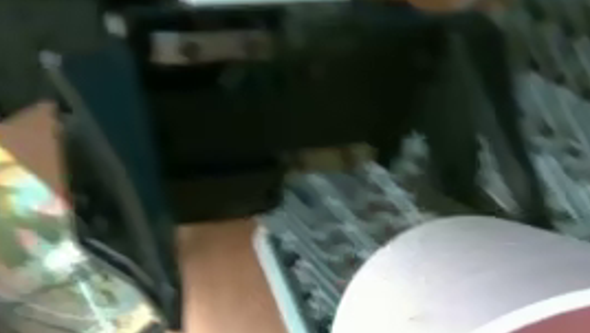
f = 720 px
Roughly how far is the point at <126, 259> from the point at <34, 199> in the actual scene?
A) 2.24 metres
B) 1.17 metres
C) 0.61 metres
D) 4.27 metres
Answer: A
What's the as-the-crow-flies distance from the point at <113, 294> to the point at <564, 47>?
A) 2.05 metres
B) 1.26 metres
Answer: A
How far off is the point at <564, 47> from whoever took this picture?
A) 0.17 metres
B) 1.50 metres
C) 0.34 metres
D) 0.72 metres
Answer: D
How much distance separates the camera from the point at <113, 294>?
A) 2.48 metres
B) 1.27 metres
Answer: A
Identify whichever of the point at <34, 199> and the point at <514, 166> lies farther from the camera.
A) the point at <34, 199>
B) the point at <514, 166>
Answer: A
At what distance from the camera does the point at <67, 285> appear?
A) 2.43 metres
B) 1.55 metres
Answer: A
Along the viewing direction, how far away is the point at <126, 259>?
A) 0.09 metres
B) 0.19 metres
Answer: B
